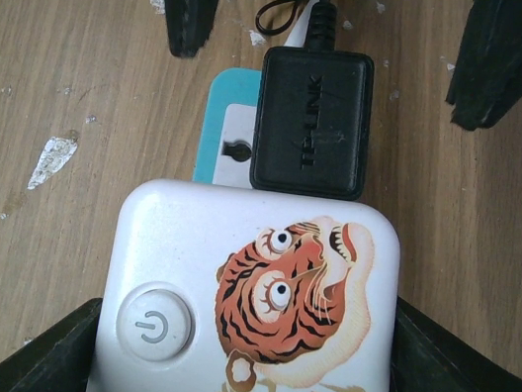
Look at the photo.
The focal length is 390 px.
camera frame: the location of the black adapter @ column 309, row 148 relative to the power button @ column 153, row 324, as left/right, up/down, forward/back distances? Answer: right 32 millimeters / up 34 millimeters / forward 17 millimeters
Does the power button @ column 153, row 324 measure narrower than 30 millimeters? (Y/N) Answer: Y
